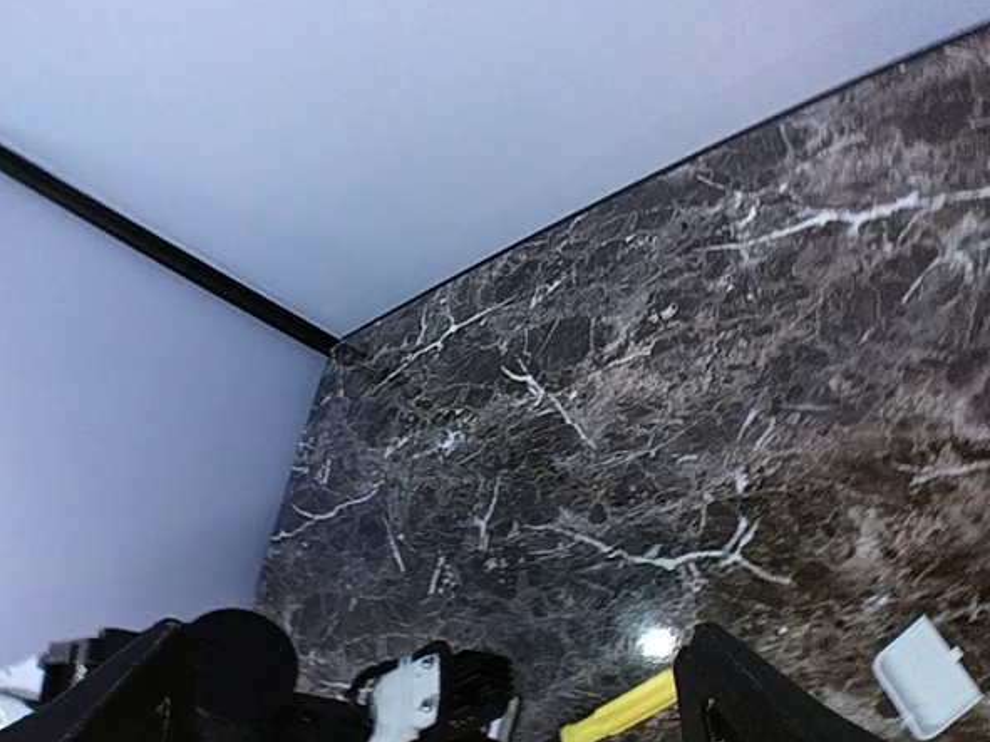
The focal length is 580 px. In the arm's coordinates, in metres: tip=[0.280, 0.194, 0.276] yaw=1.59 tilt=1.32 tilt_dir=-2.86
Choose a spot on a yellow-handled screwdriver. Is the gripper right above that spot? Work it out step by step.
Yellow-handled screwdriver: at (657, 695)
Spot straight below the gripper: (798, 709)
Error right in the picture ≈ -0.062 m
Error up in the picture ≈ 0.024 m
Picture right, in the arm's axes = (cos(yaw), sin(yaw)) = (cos(1.59), sin(1.59)) = (-0.019, 1.000)
Picture up, in the arm's axes = (-sin(yaw), cos(yaw)) = (-1.000, -0.019)
Move = error right · picture right + error up · picture up = -0.062 · (-0.019, 1.000) + 0.024 · (-1.000, -0.019) = (-0.023, -0.062) m
New position = tip + move = (0.280, 0.194) + (-0.023, -0.062) = (0.257, 0.132) m
Distance to move = √((-0.023)² + (-0.062)²) = 0.066 m
Lined up (within 0.02 m)? 0.066 ≥ 0.02, so no
